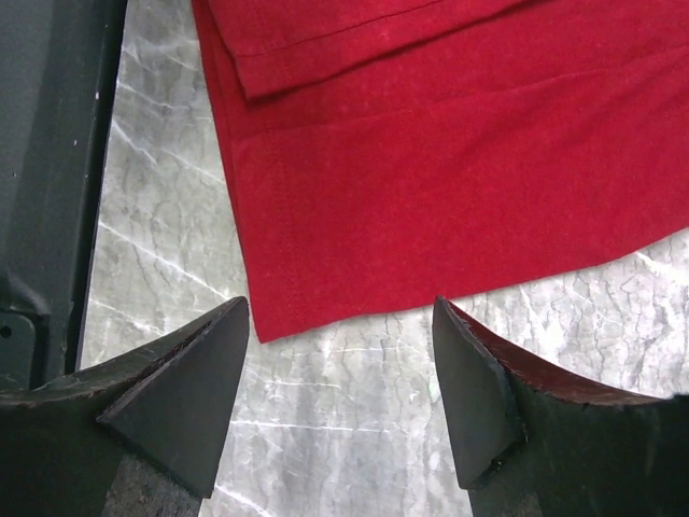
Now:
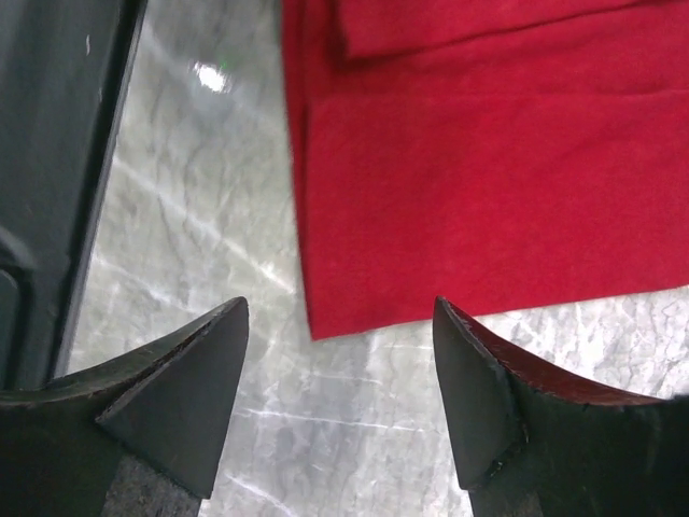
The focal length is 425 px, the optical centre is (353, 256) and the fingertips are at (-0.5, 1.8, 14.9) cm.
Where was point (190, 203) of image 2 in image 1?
[157, 247]
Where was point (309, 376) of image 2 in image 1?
[272, 385]
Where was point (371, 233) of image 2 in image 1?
[300, 244]
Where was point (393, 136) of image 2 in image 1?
[306, 160]
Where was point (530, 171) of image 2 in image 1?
[437, 170]
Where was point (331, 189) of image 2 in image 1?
[259, 212]
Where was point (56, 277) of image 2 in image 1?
[65, 319]
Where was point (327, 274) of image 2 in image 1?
[264, 282]
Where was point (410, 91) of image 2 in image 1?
[315, 119]
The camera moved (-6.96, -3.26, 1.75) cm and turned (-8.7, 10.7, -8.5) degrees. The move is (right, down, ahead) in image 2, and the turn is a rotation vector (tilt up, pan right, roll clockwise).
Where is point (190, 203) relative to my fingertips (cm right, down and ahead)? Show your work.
In image 1: (157, 247)
Lens distortion: small
With the camera's turn undone = (157, 247) rotated by (8.7, -10.7, 8.5) degrees = (54, 137)
Disparity in x = 54 - 190 = -136 px
Pixels from centre = 54 - 353 = -299 px
Depth = (focal length · move right - pixels from centre · move ahead) / disparity = (425 · (-6.96) - (-299) · 1.75) / (-136) = (-2958 - (-523.25)) / (-136) = -2434.75 / (-136) = 17.9 cm
Right of the camera = (x - centre x) · depth / focal length = (190 - 353) · 17.9 / 425 = -6.9 cm
Down from the camera = (y - centre y) · depth / focal length = (203 - 256) · 17.9 / 425 = -2.2 cm
From the fingertips = (right, down, depth) - fingertips = (-6.9, -2.2, 17.9) - (-0.5, 1.8, 14.9) = (-6.4, -4.0, 3.0) cm
Between the fingers? no
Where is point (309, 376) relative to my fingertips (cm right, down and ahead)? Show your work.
In image 1: (272, 385)
Lens distortion: small
With the camera's turn undone = (272, 385) rotated by (8.7, -10.7, 8.5) degrees = (176, 303)
Disparity in x = 176 - 309 = -133 px
Pixels from centre = 176 - 353 = -177 px
Depth = (focal length · move right - pixels from centre · move ahead) / disparity = (425 · (-6.96) - (-177) · 1.75) / (-133) = (-2958 - (-309.75)) / (-133) = -2648.25 / (-133) = 19.9 cm
Right of the camera = (x - centre x) · depth / focal length = (309 - 353) · 19.9 / 425 = -2.1 cm
Down from the camera = (y - centre y) · depth / focal length = (376 - 256) · 19.9 / 425 = 5.6 cm
From the fingertips = (right, down, depth) - fingertips = (-2.1, 5.6, 19.9) - (-0.5, 1.8, 14.9) = (-1.6, 3.8, 5.0) cm
Between the fingers? no
